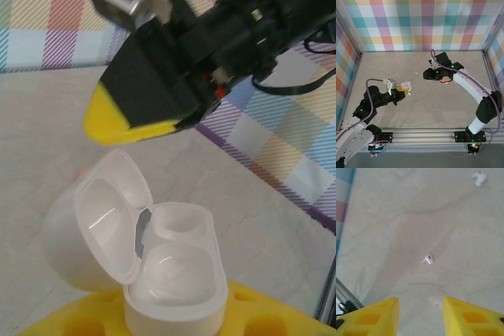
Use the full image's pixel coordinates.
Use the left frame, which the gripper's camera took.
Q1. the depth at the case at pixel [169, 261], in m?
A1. ~0.070 m.

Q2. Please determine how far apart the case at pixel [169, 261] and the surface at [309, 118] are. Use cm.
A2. ~74.3 cm.

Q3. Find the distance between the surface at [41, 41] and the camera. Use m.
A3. ~0.725 m.

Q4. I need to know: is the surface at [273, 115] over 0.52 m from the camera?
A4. Yep.

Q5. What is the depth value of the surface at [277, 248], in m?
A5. ~0.578 m.

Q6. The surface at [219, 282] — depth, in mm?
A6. ~65 mm.

